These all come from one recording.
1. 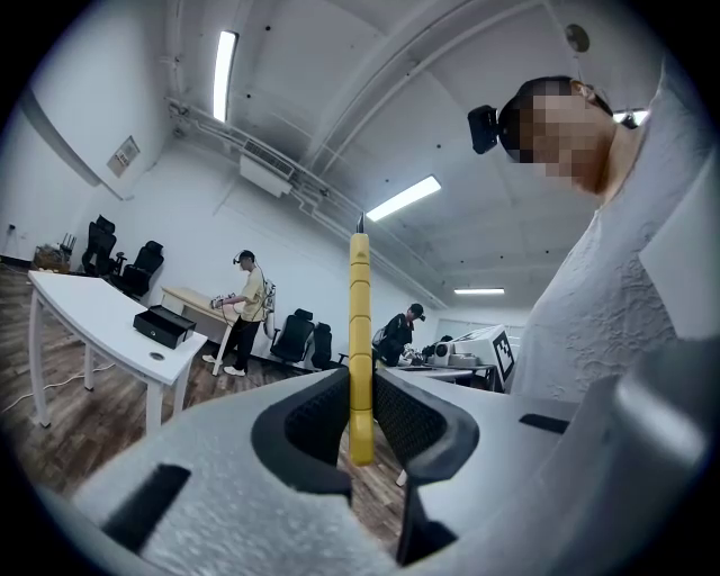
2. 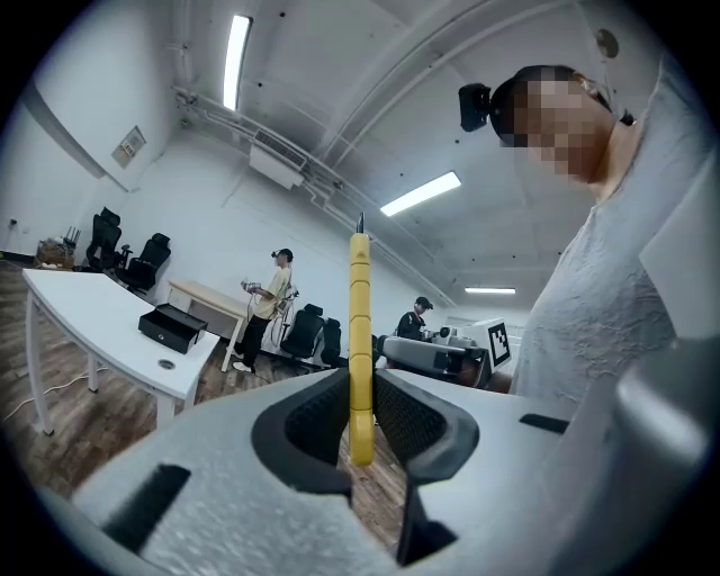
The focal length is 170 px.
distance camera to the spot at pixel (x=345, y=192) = 2.8 m
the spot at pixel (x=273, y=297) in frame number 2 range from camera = 2.1 m
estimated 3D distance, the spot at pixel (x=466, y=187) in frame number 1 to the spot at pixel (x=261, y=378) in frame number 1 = 4.3 m
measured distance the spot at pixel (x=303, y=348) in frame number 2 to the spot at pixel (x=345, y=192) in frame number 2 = 2.8 m
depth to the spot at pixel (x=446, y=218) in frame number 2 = 3.1 m
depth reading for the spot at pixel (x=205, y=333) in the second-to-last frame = 2.2 m
